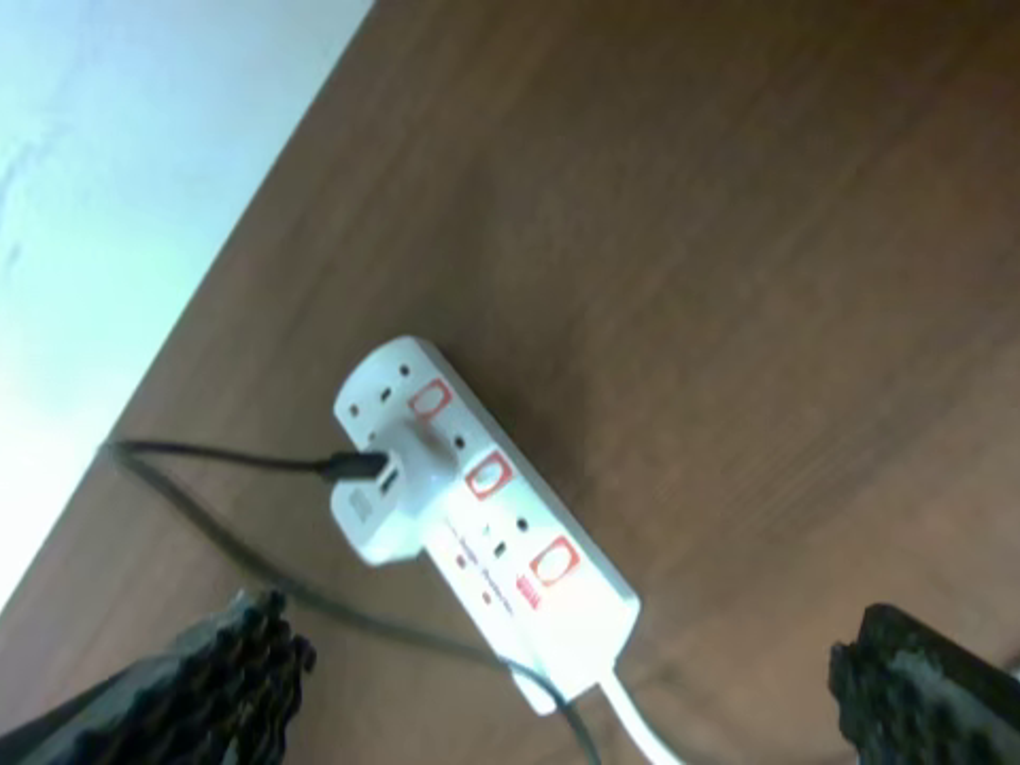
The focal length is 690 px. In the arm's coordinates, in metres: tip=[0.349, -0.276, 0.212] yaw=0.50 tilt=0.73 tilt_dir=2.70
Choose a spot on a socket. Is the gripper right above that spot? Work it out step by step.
Socket: pixel (479, 521)
Where the gripper would land: (827, 531)
Offset right in the image: about -0.161 m
Offset up in the image: about 0.000 m
Image right, in the arm's axes = (cos(yaw), sin(yaw)) = (cos(0.50), sin(0.50)) = (0.878, 0.479)
Image up, in the arm's axes = (-sin(yaw), cos(yaw)) = (-0.479, 0.878)
Move = offset right * image right + offset up * image up = -0.161 * (0.878, 0.479) + 0.000 * (-0.479, 0.878) = (-0.141, -0.077) m
Goal = tip + move = (0.349, -0.276) + (-0.141, -0.077) = (0.208, -0.353) m
Length of the move = sqrt((-0.141)^2 + (-0.077)^2) = 0.161 m
Lined up (within 0.02 m)? 0.161 >= 0.02, so no
